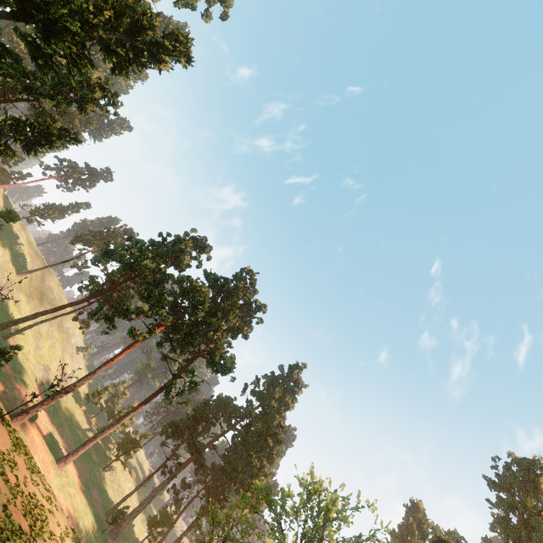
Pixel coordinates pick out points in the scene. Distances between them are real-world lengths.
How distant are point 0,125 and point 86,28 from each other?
12.7 meters

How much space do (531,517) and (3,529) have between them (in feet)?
231

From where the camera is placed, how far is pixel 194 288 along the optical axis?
1517 inches

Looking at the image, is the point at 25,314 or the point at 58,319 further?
the point at 58,319

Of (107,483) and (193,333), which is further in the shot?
(107,483)

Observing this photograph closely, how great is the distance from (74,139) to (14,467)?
107 ft

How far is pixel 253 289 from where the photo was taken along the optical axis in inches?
2078

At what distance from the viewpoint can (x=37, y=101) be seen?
33.9 meters

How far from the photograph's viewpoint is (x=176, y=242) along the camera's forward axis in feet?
137

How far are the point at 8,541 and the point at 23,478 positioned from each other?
943 centimetres

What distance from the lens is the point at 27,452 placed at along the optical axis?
25.3 m

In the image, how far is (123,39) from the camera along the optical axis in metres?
31.5

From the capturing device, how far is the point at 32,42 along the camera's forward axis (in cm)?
2702

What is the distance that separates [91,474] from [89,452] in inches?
204

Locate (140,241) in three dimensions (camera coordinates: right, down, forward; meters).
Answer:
(-19.06, -4.38, 39.47)

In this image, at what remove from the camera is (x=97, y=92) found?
36094 millimetres

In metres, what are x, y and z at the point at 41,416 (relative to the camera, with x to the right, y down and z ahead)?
(-31.55, 19.81, 37.19)

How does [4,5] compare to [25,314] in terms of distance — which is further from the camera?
[25,314]

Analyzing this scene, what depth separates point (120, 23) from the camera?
29109mm

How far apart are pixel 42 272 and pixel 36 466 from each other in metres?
57.7

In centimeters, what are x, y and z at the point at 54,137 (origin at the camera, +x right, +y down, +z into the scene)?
(-2370, -1461, 2969)

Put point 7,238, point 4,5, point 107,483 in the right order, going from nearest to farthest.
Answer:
point 4,5 → point 107,483 → point 7,238

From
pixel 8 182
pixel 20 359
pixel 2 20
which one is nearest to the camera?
pixel 20 359
